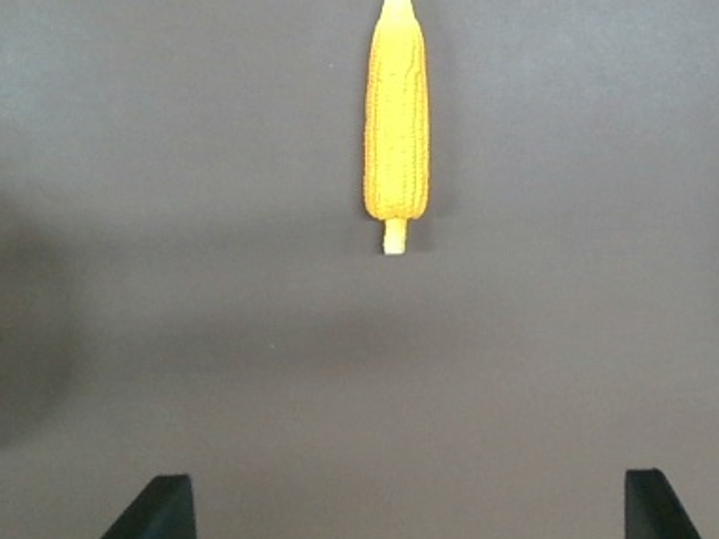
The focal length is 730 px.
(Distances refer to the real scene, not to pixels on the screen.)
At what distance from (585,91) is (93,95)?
399mm

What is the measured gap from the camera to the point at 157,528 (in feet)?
0.464

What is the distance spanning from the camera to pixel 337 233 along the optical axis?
0.616 meters

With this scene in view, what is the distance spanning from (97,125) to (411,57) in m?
0.267

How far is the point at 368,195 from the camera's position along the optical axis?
22.63 inches

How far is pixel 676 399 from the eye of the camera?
23.88 inches

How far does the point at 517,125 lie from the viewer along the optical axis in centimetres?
57.7

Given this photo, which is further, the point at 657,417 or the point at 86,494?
the point at 86,494

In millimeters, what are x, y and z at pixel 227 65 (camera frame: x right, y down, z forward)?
(-105, -165, 599)

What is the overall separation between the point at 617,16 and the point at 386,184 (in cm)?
22.7

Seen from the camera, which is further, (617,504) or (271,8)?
(617,504)

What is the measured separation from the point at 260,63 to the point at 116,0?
0.407 feet

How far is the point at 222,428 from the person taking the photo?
0.667 metres

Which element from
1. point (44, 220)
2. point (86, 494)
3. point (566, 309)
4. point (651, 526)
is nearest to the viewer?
point (651, 526)

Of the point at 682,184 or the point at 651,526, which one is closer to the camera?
the point at 651,526

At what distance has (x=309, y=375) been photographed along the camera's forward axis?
2.119 ft

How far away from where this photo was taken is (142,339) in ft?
2.161

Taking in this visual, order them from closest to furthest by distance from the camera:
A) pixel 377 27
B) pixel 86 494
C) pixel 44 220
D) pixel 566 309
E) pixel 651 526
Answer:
pixel 651 526
pixel 377 27
pixel 566 309
pixel 44 220
pixel 86 494

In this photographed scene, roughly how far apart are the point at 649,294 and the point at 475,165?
182 millimetres

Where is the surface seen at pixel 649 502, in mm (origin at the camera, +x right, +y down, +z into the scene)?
(53, 43, 131)

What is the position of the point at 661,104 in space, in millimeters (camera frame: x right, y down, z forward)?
(243, -132, 556)

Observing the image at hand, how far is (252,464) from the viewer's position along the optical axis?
0.670m

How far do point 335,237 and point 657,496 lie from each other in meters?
0.496
